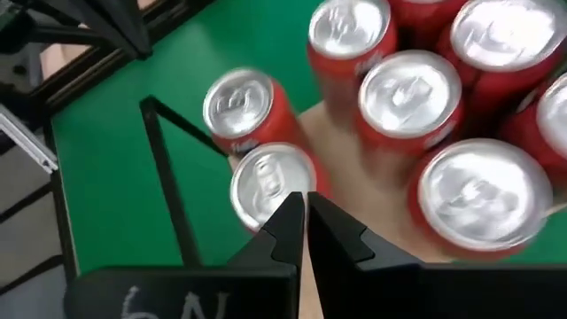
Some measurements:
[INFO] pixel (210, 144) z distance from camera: 303 mm.
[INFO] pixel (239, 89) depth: 204 mm.
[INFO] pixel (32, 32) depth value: 210 mm.
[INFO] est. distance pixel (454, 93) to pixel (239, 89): 135 mm.
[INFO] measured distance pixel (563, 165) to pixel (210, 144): 269 mm.
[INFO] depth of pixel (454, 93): 161 mm.
